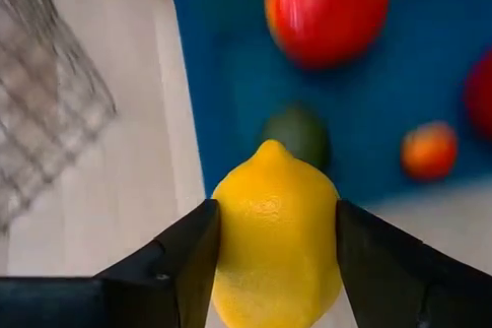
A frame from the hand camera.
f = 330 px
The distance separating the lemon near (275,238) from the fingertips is 14 millimeters.
